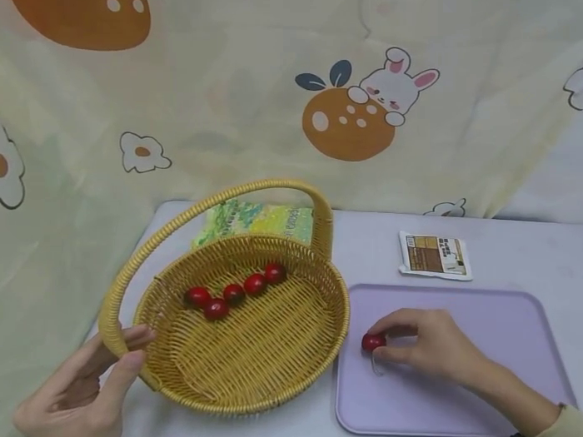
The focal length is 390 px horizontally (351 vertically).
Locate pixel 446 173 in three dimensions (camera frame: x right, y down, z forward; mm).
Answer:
(253, -83, 603)

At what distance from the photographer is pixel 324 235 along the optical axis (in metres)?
0.504

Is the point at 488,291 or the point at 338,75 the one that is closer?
the point at 338,75

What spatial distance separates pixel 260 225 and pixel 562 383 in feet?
1.637

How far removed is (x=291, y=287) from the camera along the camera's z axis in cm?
59.5

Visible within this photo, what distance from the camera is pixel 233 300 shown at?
57.7cm

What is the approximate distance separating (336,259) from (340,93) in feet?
0.934

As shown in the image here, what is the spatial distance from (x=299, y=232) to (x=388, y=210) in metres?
0.172

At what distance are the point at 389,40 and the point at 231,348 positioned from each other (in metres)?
0.471

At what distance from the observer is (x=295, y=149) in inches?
23.52

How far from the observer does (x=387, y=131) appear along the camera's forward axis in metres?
0.520

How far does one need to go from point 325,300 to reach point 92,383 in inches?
11.21

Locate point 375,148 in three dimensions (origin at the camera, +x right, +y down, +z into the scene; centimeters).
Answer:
(12.3, -11.5, 55.5)

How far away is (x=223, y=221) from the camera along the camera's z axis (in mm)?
678

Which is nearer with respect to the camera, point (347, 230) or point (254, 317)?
point (254, 317)

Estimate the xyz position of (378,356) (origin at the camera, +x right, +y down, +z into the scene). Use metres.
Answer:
(0.109, 0.191, 0.480)

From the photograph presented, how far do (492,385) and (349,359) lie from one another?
0.628 ft

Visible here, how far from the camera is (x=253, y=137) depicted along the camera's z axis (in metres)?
0.590

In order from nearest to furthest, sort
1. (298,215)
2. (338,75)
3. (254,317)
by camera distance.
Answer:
(338,75), (254,317), (298,215)

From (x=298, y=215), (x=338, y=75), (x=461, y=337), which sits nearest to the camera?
(x=461, y=337)

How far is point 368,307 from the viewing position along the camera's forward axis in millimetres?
571

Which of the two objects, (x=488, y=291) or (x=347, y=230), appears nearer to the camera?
(x=488, y=291)

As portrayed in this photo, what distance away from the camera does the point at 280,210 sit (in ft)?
2.255
